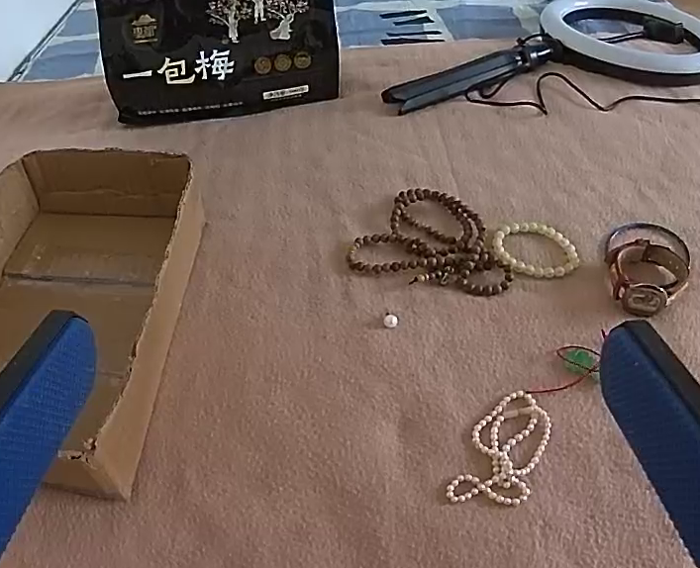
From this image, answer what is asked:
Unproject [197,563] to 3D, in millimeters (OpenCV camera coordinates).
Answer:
(-78, 153, 296)

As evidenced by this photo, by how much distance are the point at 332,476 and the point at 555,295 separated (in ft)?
0.643

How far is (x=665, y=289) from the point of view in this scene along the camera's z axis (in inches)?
15.66

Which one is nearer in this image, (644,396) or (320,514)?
(644,396)

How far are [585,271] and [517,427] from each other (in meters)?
0.141

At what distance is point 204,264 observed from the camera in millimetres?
449

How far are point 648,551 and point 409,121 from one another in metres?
0.435

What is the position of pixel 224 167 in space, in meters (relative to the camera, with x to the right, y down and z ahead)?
(-0.112, -0.102, 0.530)

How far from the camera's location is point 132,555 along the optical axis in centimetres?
29.7

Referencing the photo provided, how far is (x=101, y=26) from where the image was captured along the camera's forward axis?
51.2 cm

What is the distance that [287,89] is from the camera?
582 mm

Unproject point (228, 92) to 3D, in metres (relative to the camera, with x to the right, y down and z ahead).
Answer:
(-0.121, -0.186, 0.572)

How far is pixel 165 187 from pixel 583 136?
38.2 centimetres

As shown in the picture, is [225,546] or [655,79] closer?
[225,546]

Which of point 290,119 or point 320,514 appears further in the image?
point 290,119

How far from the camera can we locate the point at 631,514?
298 millimetres

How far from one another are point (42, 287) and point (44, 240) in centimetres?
5.3

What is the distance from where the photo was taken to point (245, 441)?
1.140 feet

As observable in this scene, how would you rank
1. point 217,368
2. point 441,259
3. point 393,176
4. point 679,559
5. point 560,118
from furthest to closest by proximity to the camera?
point 560,118 → point 393,176 → point 441,259 → point 217,368 → point 679,559

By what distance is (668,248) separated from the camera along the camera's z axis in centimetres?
40.4

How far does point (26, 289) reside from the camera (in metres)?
0.421

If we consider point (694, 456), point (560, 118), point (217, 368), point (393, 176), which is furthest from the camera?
point (560, 118)

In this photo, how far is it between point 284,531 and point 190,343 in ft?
0.480
